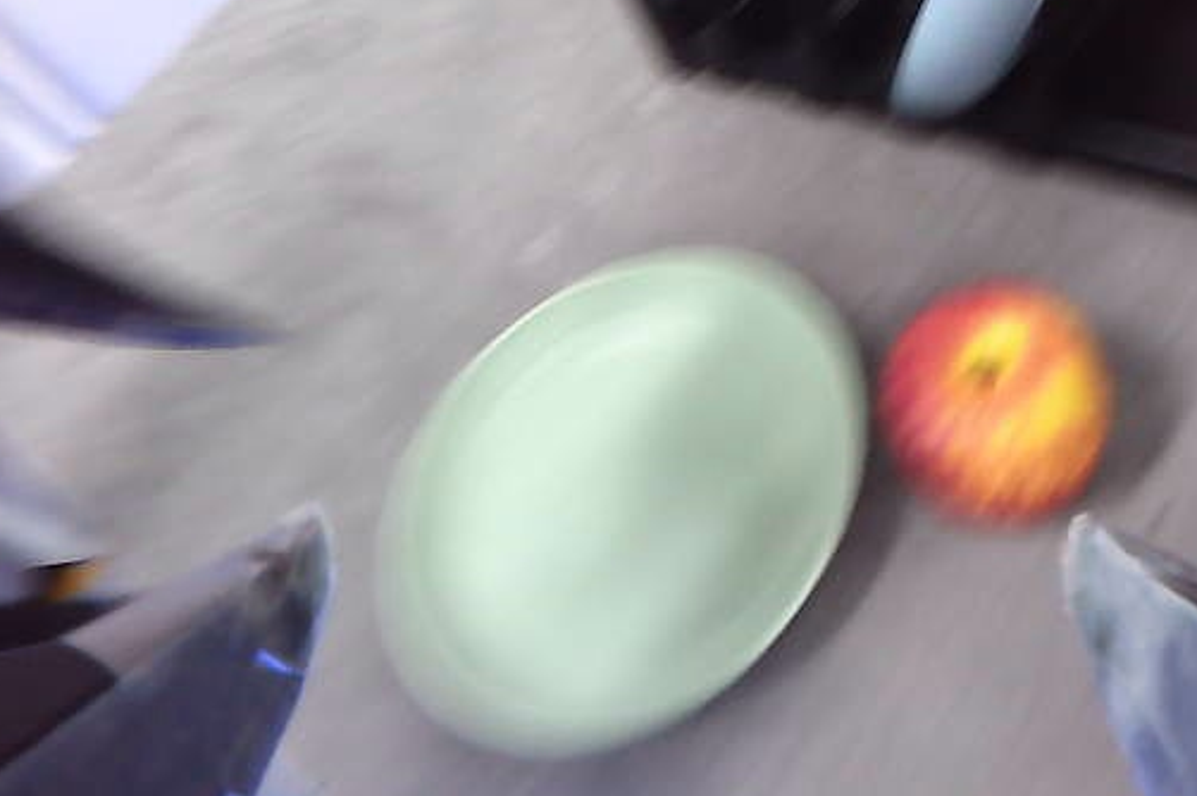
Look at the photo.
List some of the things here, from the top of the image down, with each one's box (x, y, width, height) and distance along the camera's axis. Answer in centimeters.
light green plate: [379, 250, 487, 505], 44.4 cm
red yellow apple: [877, 281, 237, 241], 33.7 cm

